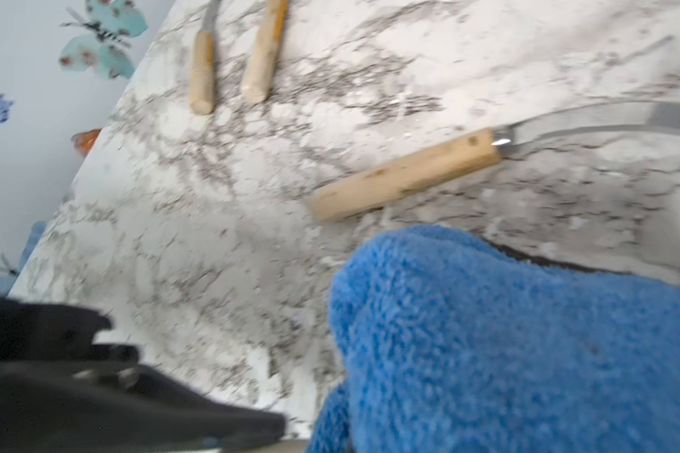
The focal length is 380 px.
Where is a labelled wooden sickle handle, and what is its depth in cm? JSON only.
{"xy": [465, 154], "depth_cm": 21.9}
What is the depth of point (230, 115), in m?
0.395
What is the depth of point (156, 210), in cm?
39.3
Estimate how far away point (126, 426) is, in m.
0.101
